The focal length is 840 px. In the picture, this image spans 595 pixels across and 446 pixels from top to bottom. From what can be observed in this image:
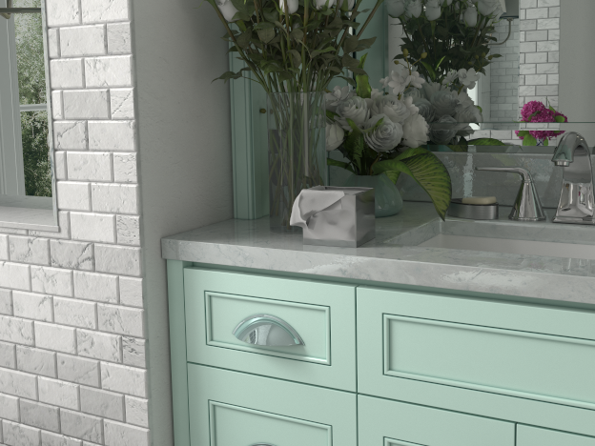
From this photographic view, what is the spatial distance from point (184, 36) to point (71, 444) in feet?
3.20

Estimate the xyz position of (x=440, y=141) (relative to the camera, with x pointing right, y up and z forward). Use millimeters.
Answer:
(369, 213, 2233)

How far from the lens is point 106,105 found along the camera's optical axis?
174 cm

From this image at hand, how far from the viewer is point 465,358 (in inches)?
60.9

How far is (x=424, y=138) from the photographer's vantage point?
204 cm

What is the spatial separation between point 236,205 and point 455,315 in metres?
0.70

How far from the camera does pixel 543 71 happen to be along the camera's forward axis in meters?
2.10

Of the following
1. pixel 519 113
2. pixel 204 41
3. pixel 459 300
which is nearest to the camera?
pixel 459 300

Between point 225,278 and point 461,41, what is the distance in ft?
2.99

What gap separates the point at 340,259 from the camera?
1.62m

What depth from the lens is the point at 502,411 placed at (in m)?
1.53

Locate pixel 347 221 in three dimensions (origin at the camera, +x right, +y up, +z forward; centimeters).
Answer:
(10, 0, 168)

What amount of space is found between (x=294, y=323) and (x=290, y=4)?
2.10 ft

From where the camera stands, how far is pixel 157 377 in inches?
72.6

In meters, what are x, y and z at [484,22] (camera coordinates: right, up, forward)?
(0.47, 0.50, 2.14)

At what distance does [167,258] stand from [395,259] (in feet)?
1.72

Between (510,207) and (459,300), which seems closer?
(459,300)

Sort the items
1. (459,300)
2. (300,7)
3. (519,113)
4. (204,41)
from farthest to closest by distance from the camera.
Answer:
(519,113)
(204,41)
(300,7)
(459,300)

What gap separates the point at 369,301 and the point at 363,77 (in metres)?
0.60

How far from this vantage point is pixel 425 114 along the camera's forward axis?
7.40ft

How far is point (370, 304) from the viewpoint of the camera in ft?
5.29

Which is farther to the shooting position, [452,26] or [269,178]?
[452,26]

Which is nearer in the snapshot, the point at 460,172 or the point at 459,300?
the point at 459,300
